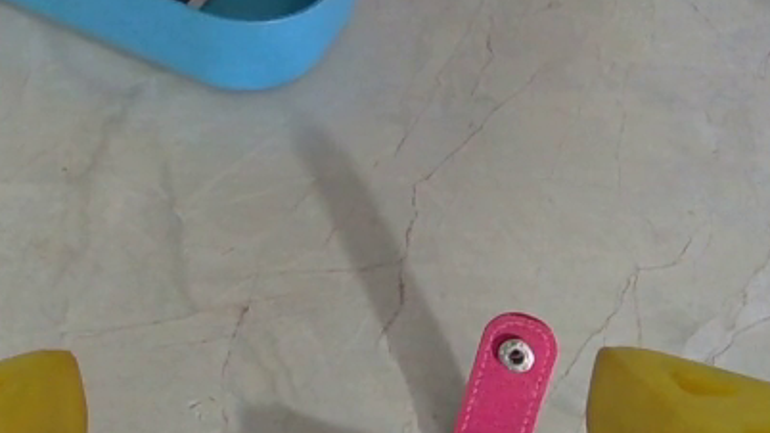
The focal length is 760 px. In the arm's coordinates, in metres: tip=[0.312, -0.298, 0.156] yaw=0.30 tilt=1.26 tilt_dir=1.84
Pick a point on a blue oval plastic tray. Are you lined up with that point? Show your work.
Blue oval plastic tray: pixel (226, 43)
Going straight down, the gripper lands: below the picture
Gap right in the picture ≈ -0.031 m
Gap up in the picture ≈ 0.181 m
Picture right, in the arm's axes = (cos(yaw), sin(yaw)) = (cos(0.30), sin(0.30)) = (0.955, 0.296)
Picture up, in the arm's axes = (-sin(yaw), cos(yaw)) = (-0.296, 0.955)
Move = gap right × picture right + gap up × picture up = -0.031 × (0.955, 0.296) + 0.181 × (-0.296, 0.955) = (-0.083, 0.164) m
New position = tip + move = (0.312, -0.298) + (-0.083, 0.164) = (0.229, -0.134) m
Distance to move = √((-0.083)² + 0.164²) = 0.184 m
Lined up (within 0.02 m)? 0.184 ≥ 0.02, so no
